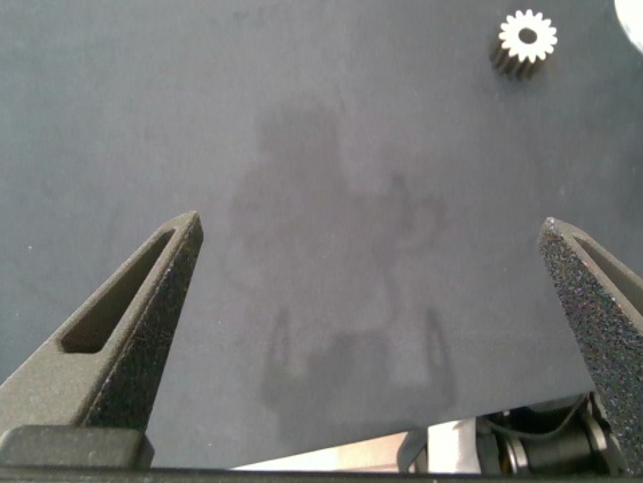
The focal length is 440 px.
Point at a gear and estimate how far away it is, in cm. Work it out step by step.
Position in the image: (524, 47)
Edge pixels: (501, 27), (544, 61)
Span in the image = √((544 - 501)² + (61 - 27)²) = 55 px
Physical span ≈ 4.2 cm
Distance from the camera = focal length × physical span / span in the image = 440 × 4.2 / 55 = 33.6 cm
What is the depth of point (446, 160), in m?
0.339
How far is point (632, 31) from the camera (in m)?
0.350
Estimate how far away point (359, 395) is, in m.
0.309
